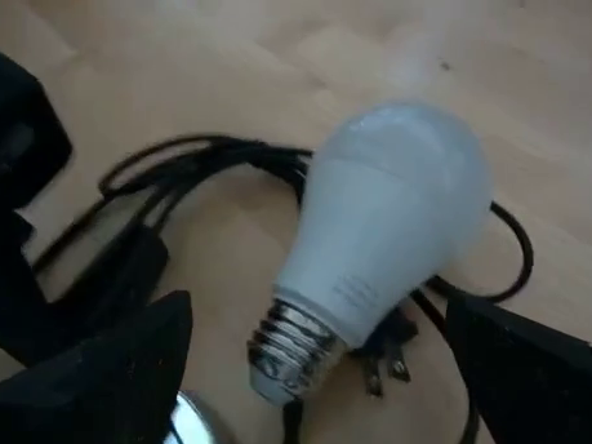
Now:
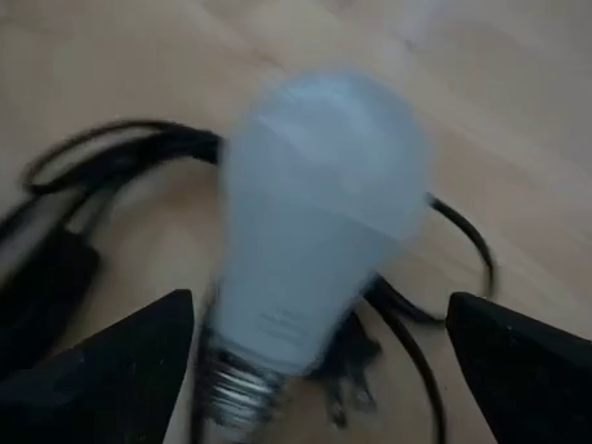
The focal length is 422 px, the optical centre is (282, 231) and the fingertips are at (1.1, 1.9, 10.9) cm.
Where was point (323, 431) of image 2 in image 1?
[361, 403]
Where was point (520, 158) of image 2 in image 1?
[558, 159]
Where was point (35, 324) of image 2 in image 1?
[124, 303]
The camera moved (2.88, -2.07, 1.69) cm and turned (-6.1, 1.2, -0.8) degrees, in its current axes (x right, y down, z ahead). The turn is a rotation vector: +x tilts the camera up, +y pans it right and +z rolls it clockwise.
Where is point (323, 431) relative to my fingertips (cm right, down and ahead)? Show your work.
In image 1: (361, 403)
Lens distortion: small
Without the rotation = (361, 403) rotated by (6.1, -1.2, 0.8) degrees = (347, 353)
Parallax in y = 353 - 431 = -78 px
Pixels from centre = 353 - 231 = 122 px
Depth = (focal length * move down - pixels from centre * move ahead) / parallax = (422 * (-2.07) - 122 * 1.69) / (-78) = (-873.54 - 206.18) / (-78) = -1079.72 / (-78) = 13.8 cm
Right of the camera = (x - centre x) * depth / focal length = (323 - 282) * 13.8 / 422 = 1.3 cm
Down from the camera = (y - centre y) * depth / focal length = (431 - 231) * 13.8 / 422 = 6.5 cm
From the fingertips = (right, down, depth) - fingertips = (1.3, 6.5, 13.8) - (1.1, 1.9, 10.9) = (0.2, 4.6, 2.9) cm
Between the fingers? no
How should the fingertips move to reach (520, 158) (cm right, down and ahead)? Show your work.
In image 1: (558, 159)
Lens distortion: small
Without the rotation = (558, 159) rotated by (6.1, -1.2, 0.8) degrees = (553, 117)
Parallax in y = 117 - 158 = -41 px
Pixels from centre = 117 - 231 = -114 px
Depth = (focal length * move down - pixels from centre * move ahead) / parallax = (422 * (-2.07) - (-114) * 1.69) / (-41) = (-873.54 - (-192.66)) / (-41) = -680.88 / (-41) = 16.6 cm
Right of the camera = (x - centre x) * depth / focal length = (520 - 282) * 16.6 / 422 = 9.4 cm
Down from the camera = (y - centre y) * depth / focal length = (158 - 231) * 16.6 / 422 = -2.9 cm
From the fingertips = (right, down, depth) - fingertips = (9.4, -2.9, 16.6) - (1.1, 1.9, 10.9) = (8.3, -4.8, 5.7) cm
Between the fingers? no
